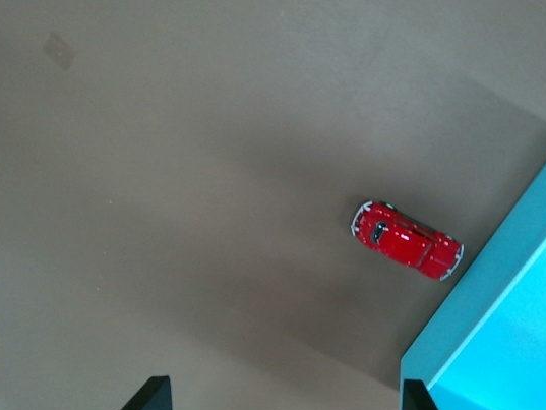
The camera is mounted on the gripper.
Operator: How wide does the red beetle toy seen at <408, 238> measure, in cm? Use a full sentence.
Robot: To grasp the red beetle toy seen at <408, 238>, the gripper must open about 4.4 cm.
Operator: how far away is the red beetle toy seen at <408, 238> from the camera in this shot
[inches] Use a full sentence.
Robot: Relative to the camera, the red beetle toy seen at <408, 238> sits at a depth of 14.8 in.
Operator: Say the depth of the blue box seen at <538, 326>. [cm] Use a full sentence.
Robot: In this image, the depth of the blue box seen at <538, 326> is roughly 43.2 cm.
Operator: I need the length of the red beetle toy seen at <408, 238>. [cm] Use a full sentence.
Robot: The maximum extent of the red beetle toy seen at <408, 238> is roughly 11.3 cm.
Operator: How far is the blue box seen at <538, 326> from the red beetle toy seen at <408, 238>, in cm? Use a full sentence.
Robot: The segment joining the blue box seen at <538, 326> and the red beetle toy seen at <408, 238> has a length of 19.3 cm.
